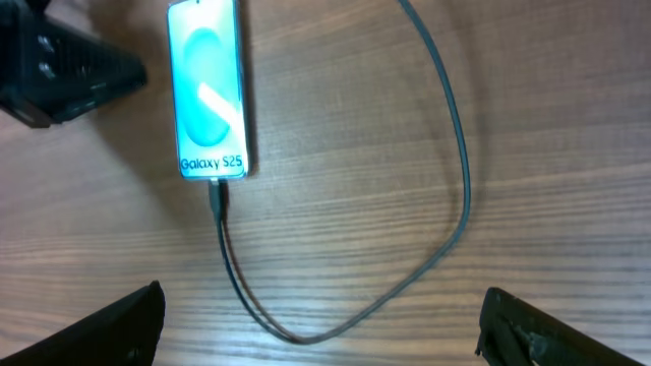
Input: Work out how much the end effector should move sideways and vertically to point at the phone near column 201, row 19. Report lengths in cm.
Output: left 9.9 centimetres, then up 8.1 centimetres
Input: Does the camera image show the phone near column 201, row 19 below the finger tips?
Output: no
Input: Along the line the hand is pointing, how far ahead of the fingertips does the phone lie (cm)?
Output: about 22.4 centimetres
